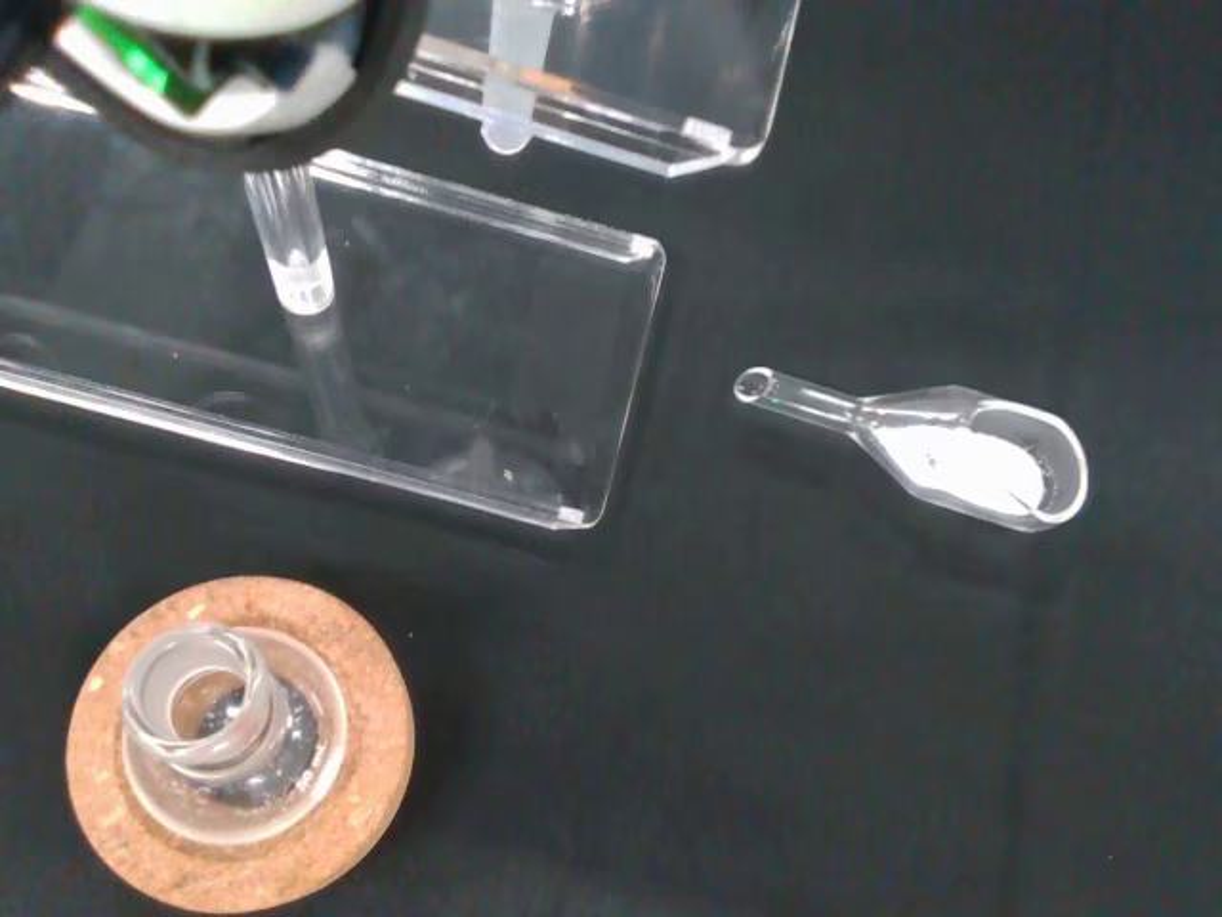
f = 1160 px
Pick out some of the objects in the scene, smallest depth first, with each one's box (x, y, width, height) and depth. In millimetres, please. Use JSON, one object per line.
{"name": "round-bottom glass flask", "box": [122, 625, 226, 221], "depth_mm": 227}
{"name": "round cork ring", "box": [67, 577, 347, 336], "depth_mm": 276}
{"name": "glass weighing funnel", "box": [733, 367, 355, 166], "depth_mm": 346}

